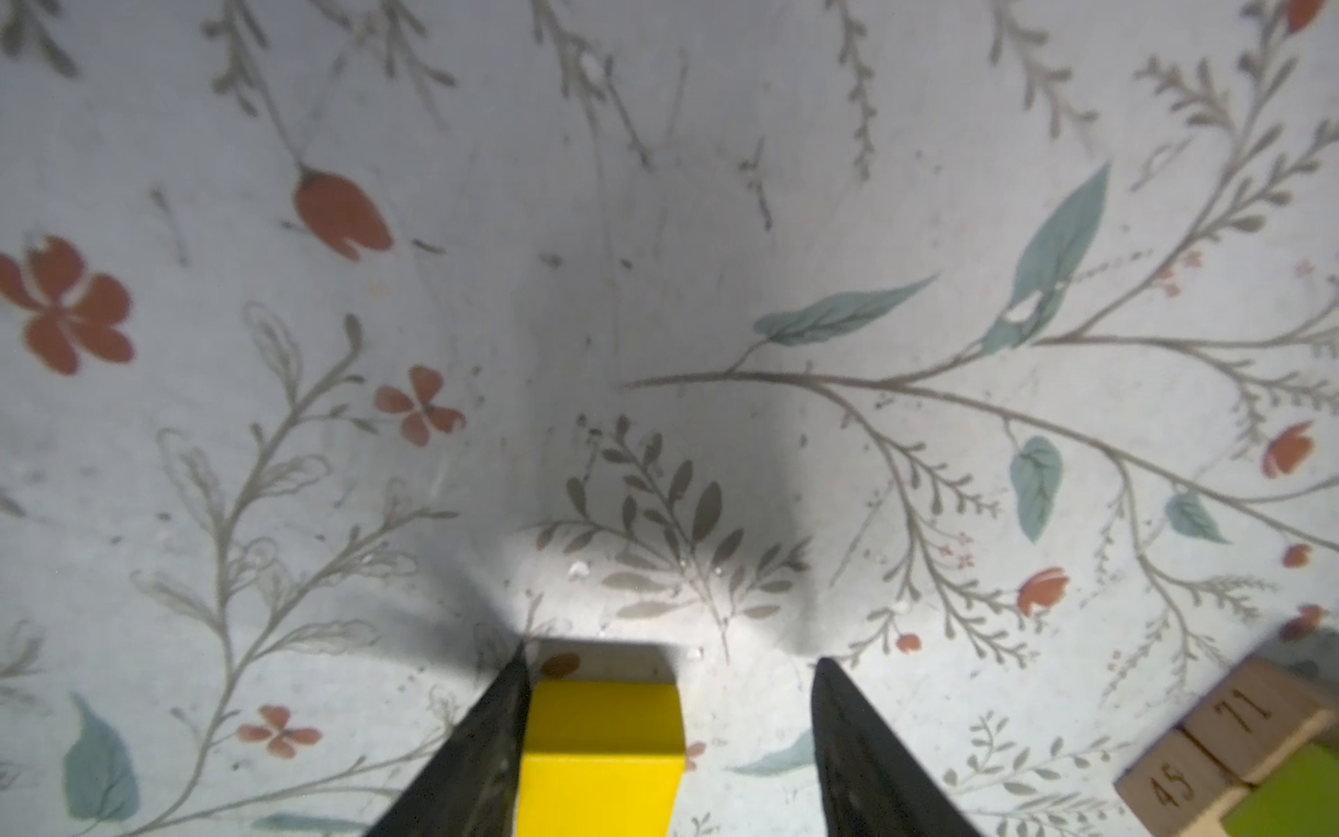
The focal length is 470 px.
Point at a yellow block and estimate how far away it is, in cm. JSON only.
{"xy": [602, 762], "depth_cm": 8.5}
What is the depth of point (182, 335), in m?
0.066
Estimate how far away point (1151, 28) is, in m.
0.065
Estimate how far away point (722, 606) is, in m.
0.095
